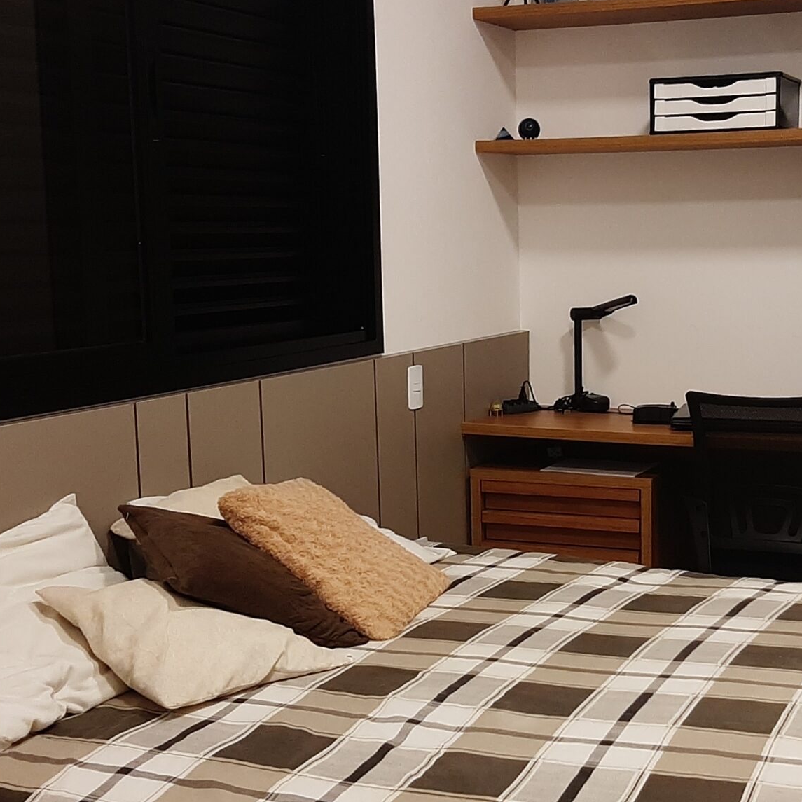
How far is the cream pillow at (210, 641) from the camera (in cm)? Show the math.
Edges: (38, 591), (293, 677)
Physical span ~ 47.6 cm
Span in the image = sqrt((293 - 38)**2 + (677 - 591)**2) = 269 px
Focal length ~ 1350 px
Distance from the camera = focal length * physical span / span in the image = 1350 * 47.6 / 269 = 238.9 cm
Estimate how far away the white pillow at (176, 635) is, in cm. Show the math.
Edges: (41, 589), (300, 675)
Physical span ~ 48.3 cm
Span in the image = sqrt((300 - 41)**2 + (675 - 589)**2) = 273 px
Distance from the camera = focal length * physical span / span in the image = 1350 * 48.3 / 273 = 238.8 cm
